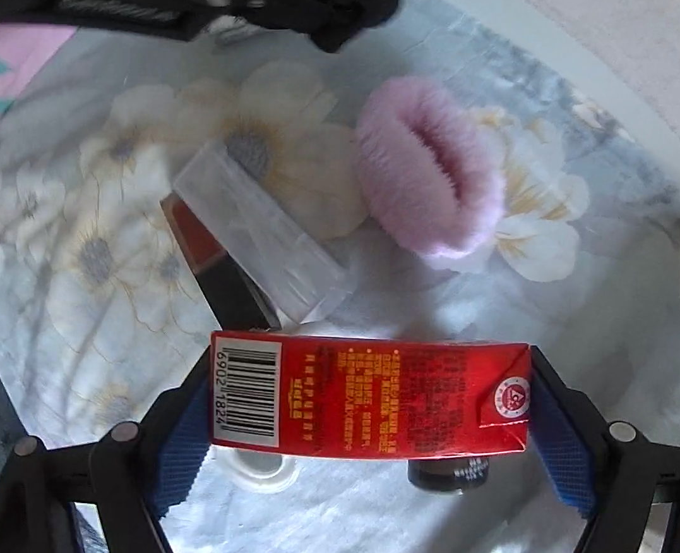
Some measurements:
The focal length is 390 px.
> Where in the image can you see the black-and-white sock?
I can't answer that: there isn't a black-and-white sock in the photo.
> How far away does pixel <89, 227> sit from the point where this was shot? Roughly is fine. Tell me briefly.
183 millimeters.
> From the camera, how far is pixel <192, 225>? Roughly is fine. Tell me briefly.
It's 158 millimeters away.
> Find a small black cylinder and give the pixel.
<449, 473>
> Give a pixel on the fluffy pink sock roll, and its distance along the optical axis in mm.
<427, 170>, 126 millimeters
> More than 50 millimeters between the camera and the red milk carton at <370, 394>?
yes
